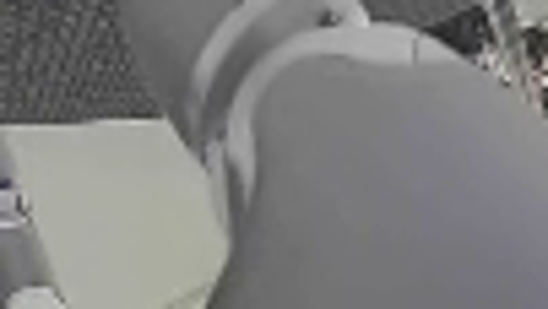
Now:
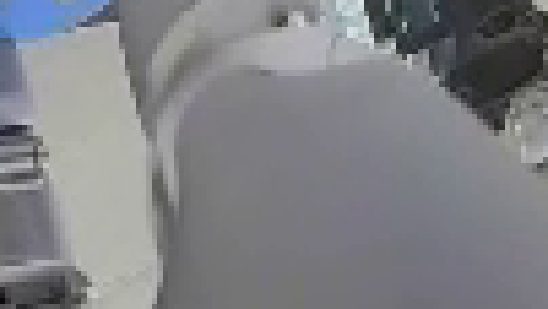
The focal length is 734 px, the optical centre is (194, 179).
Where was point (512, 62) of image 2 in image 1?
hidden
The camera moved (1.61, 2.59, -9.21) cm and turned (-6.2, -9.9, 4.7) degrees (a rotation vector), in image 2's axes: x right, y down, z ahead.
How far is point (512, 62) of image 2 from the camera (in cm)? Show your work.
In image 1: hidden, so can't triangulate
Estimated depth ≈ 195.4 cm
